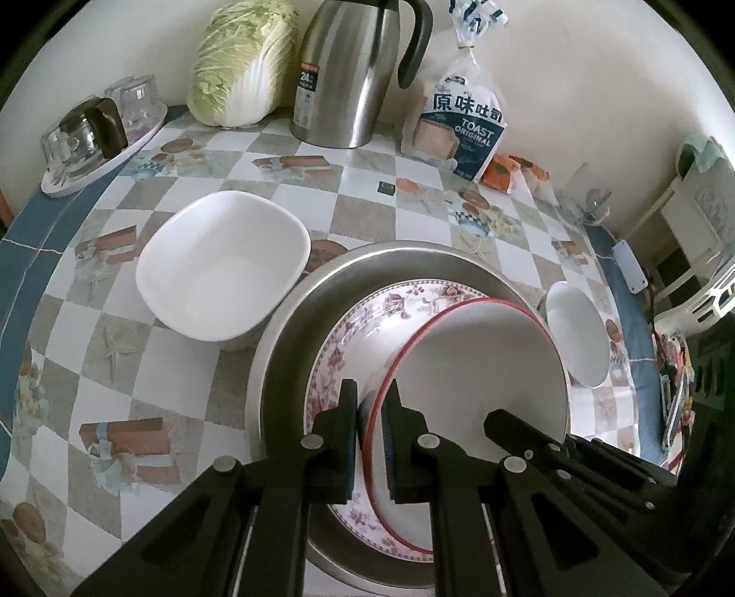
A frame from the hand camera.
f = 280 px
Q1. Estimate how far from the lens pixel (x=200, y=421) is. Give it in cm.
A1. 16.5 centimeters.

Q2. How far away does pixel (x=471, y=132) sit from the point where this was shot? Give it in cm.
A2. 30.3 centimeters.

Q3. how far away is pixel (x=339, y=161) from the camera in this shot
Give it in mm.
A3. 325 millimeters.

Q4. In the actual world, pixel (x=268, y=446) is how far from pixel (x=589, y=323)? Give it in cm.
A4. 33.0 centimeters.

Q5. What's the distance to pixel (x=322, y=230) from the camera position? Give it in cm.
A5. 26.3 centimeters.

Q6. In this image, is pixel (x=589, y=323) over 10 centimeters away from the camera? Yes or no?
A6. Yes.

